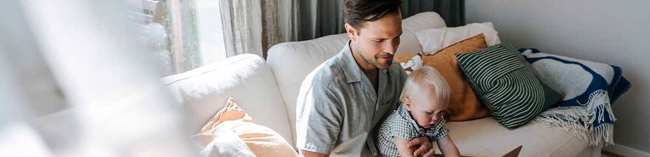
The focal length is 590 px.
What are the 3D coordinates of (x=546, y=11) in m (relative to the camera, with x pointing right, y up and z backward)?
(1.04, 0.31, -2.75)

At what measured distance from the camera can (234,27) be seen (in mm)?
2033

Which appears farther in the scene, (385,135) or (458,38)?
(458,38)

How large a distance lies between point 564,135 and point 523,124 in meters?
0.14

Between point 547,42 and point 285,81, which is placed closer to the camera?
point 285,81

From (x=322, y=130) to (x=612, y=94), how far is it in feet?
5.02

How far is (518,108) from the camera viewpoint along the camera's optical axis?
2.05 m

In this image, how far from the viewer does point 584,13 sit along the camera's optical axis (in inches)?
103

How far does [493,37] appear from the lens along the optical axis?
244 cm

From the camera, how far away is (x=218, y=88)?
1655 millimetres

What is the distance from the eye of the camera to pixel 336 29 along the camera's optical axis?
2.39m

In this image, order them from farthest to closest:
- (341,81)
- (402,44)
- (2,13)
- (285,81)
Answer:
(402,44) → (285,81) → (341,81) → (2,13)

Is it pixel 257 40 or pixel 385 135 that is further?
pixel 257 40

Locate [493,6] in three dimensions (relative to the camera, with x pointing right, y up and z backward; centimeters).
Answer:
(85, 36, -296)

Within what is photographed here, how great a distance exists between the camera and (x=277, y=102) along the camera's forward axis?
1855 mm

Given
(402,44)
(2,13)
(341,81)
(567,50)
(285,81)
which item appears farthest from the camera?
(567,50)

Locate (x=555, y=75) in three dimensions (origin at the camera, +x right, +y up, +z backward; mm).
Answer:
(886, 12, -2249)

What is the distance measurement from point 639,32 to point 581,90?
0.56 metres

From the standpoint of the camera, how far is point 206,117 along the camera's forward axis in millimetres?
1583

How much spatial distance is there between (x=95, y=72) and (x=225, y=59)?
4.58ft

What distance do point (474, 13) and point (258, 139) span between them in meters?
1.88

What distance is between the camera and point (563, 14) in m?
2.70

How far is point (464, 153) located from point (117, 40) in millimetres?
1515
